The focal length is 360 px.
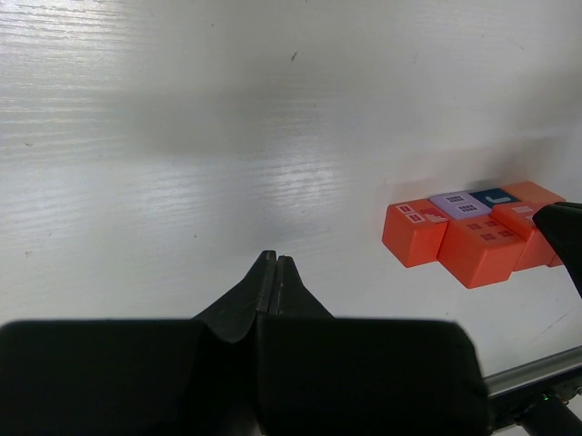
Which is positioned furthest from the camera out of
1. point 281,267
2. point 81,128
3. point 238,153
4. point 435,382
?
point 238,153

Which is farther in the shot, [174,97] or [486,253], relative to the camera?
[486,253]

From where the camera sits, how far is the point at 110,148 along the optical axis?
0.157 meters

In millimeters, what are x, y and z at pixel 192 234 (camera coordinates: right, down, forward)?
(-53, 7, 193)

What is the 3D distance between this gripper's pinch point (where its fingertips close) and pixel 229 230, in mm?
59

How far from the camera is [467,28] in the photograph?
182mm

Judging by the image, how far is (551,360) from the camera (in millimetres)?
453

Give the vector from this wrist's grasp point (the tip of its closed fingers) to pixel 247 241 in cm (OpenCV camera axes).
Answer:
(-1.9, -0.5, 5.8)

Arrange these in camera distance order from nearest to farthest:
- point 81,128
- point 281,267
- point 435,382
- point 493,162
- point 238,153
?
1. point 435,382
2. point 281,267
3. point 81,128
4. point 238,153
5. point 493,162

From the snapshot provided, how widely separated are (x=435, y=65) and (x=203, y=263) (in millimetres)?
166

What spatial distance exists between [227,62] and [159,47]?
1.10 inches

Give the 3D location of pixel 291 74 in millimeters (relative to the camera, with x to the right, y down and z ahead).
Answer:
(0, -68, 166)

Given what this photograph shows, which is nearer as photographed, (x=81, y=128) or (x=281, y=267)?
(x=281, y=267)

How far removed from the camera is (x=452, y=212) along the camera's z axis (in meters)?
0.219

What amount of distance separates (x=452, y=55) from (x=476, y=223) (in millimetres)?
94

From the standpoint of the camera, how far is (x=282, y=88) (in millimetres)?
168

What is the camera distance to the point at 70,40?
5.23 inches

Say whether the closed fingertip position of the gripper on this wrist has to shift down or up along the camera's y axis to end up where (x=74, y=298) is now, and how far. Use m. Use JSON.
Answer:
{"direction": "down", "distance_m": 0.025}

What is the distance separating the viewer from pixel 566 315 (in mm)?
401

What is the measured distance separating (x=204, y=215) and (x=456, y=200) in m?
0.160

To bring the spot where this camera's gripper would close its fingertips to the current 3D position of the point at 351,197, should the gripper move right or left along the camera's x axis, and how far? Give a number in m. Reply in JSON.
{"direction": "right", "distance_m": 0.042}

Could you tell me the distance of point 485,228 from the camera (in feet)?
0.665

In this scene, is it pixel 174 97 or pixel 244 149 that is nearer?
pixel 174 97

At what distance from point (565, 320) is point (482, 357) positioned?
0.112m

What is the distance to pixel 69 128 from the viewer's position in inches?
5.83

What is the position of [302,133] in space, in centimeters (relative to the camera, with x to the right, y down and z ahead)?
(0.6, -4.5, 18.3)

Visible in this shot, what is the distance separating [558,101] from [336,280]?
186 mm
